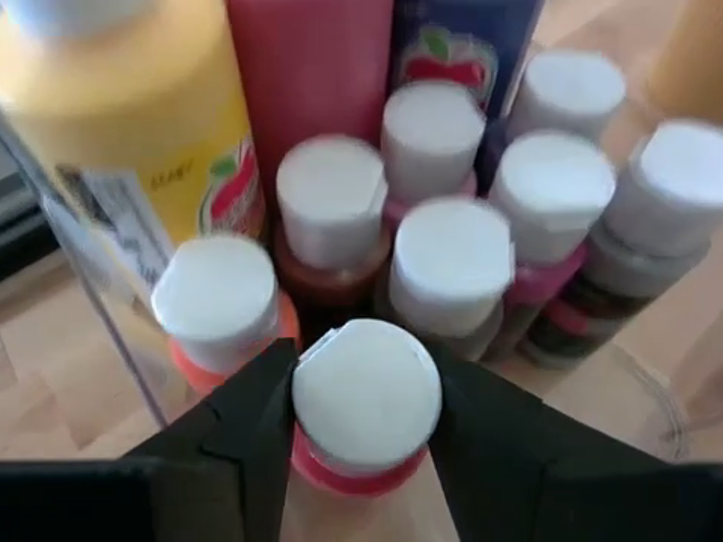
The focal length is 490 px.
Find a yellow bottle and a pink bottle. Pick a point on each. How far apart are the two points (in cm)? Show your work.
Yellow bottle: at (109, 73), depth ≈ 9.0 cm
Pink bottle: at (311, 42), depth ≈ 11.4 cm
Difference across the image ≈ 4.1 cm
Depth difference = 11.4 − 9.0 = 2.4 cm
Straight-line distance = √(difference across the image² + depth difference²) = √(4.1² + 2.4²) = 4.8 cm
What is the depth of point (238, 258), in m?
0.117
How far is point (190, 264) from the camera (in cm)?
11.5
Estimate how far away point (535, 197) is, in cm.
11.6
